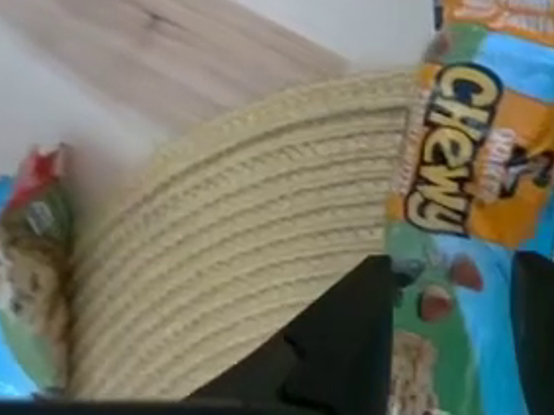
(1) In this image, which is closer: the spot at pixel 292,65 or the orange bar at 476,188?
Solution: The orange bar at 476,188.
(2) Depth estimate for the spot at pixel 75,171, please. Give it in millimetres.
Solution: About 196 millimetres.
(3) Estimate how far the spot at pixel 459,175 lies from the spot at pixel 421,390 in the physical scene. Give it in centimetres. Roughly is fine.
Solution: It comes to 3 centimetres.
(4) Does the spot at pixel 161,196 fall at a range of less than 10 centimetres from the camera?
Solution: no
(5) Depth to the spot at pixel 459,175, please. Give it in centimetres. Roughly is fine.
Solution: Maybe 10 centimetres.
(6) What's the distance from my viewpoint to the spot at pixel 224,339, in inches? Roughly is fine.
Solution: Maybe 7 inches.
